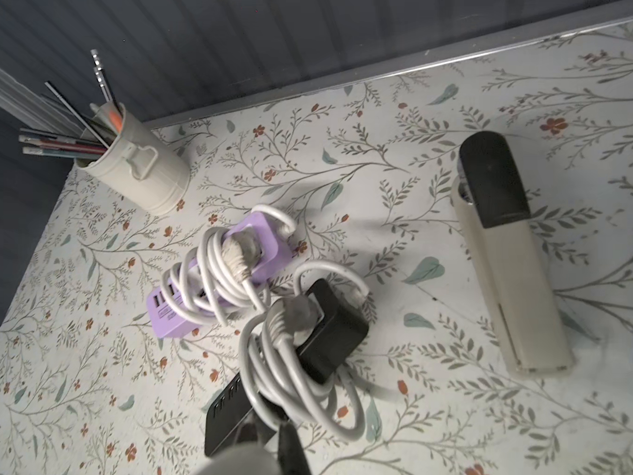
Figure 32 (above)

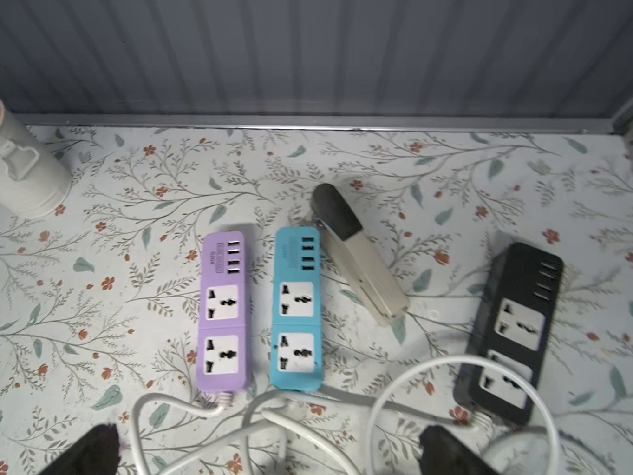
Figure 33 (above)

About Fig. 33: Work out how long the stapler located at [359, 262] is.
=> 14.4 cm
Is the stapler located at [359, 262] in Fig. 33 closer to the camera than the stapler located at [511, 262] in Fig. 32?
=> no
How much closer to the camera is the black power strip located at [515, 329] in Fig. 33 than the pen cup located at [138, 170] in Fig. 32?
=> 10.6 cm
